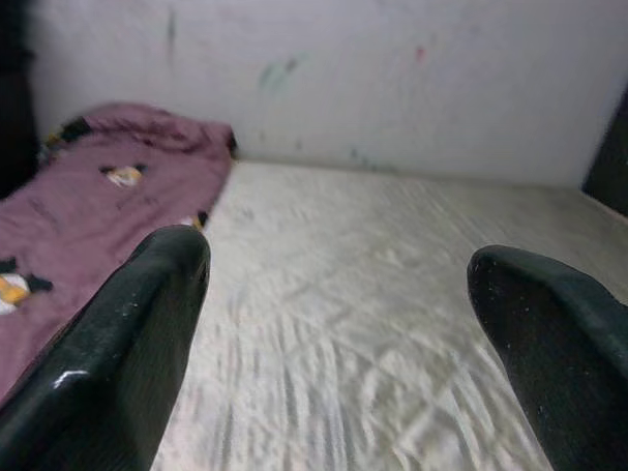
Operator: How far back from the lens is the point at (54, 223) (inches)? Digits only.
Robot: 31.5
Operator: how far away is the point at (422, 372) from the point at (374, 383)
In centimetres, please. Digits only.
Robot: 8.1
